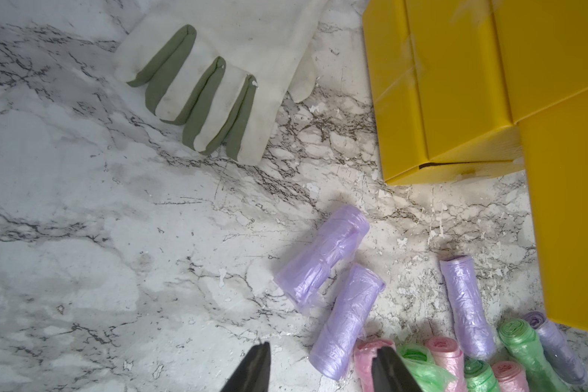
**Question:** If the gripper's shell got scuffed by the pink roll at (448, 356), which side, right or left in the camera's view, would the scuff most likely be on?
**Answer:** right

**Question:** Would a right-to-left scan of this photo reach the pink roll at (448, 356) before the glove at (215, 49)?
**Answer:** yes

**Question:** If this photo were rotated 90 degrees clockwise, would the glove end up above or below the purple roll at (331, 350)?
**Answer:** above

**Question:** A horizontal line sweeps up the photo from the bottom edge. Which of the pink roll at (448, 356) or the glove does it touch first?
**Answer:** the pink roll

